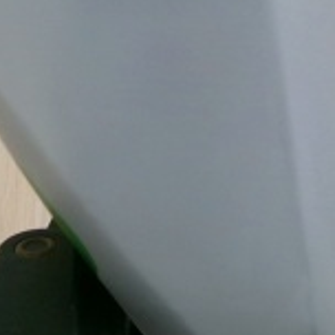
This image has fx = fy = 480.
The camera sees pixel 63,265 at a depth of 2.9 inches.
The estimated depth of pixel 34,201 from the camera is 16.9 inches.
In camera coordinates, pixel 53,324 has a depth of 2.4 inches.
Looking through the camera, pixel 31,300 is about 2.6 inches away.
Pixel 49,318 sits 2.5 inches from the camera.
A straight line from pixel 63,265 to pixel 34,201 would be 14.6 inches long.
